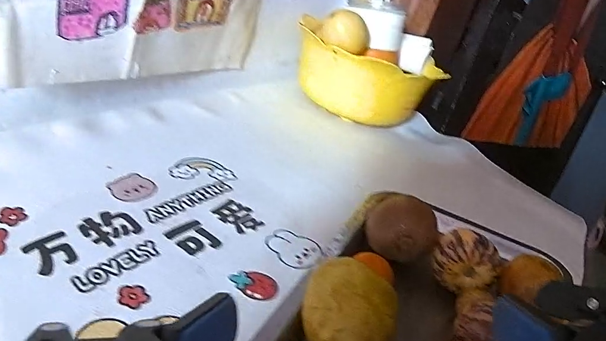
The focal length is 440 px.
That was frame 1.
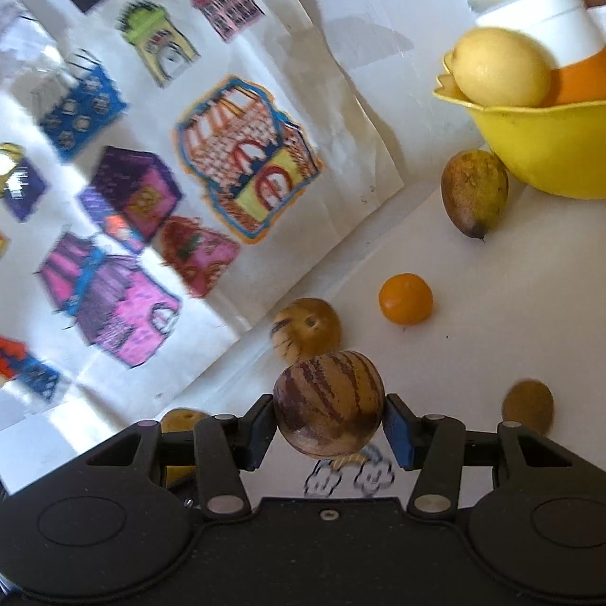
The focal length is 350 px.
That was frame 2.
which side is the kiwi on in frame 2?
Right.
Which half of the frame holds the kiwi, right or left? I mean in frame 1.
Right.
